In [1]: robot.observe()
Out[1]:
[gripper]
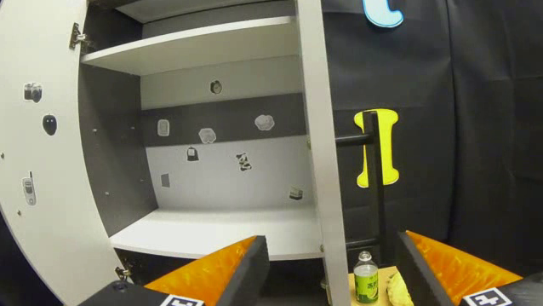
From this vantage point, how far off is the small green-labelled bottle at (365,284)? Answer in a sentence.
The depth is 62.3 cm.
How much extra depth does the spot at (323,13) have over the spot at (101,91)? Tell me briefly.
Looks like 28.0 cm.
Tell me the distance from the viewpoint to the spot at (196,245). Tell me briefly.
Looks like 52.4 cm.
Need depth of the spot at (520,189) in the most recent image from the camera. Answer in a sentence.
The camera is 61.3 cm from the spot at (520,189) in the most recent image.
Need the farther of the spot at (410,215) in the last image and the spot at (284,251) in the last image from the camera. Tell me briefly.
The spot at (410,215) in the last image, I'd say.
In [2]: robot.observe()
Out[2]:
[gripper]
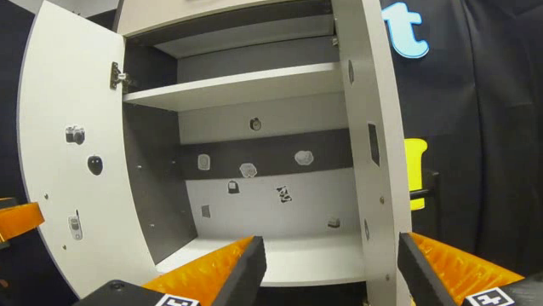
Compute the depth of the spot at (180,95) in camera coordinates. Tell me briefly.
Maybe 51.6 cm.
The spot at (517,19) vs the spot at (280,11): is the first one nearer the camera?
Nope
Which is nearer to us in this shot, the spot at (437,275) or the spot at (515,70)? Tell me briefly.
Looks like the spot at (437,275).
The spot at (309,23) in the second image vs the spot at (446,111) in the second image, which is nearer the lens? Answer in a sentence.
The spot at (309,23) in the second image is closer.
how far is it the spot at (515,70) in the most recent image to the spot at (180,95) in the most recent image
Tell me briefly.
approx 104.0 cm
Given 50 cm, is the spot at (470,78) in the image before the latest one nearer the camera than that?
Nope
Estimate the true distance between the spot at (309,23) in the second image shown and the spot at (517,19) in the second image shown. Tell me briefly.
About 77.9 cm, straight-line.
